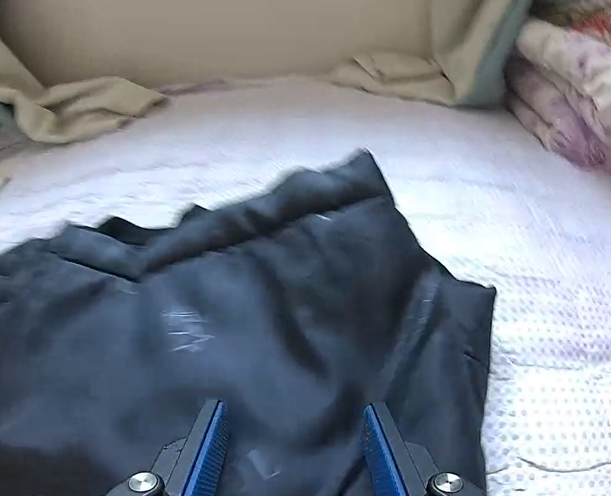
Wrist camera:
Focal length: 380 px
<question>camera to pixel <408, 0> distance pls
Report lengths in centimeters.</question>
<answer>Looks like 65.6 cm.</answer>
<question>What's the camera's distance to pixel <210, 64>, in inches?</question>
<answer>Looks like 31.3 in.</answer>
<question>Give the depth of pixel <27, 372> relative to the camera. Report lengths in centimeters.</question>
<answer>That's 16.1 cm.</answer>
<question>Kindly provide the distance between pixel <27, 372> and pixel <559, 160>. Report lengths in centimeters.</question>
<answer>approx 60.2 cm</answer>
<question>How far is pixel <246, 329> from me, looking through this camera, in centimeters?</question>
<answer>Around 15.5 cm.</answer>
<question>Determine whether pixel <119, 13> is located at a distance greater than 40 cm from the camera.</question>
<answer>yes</answer>
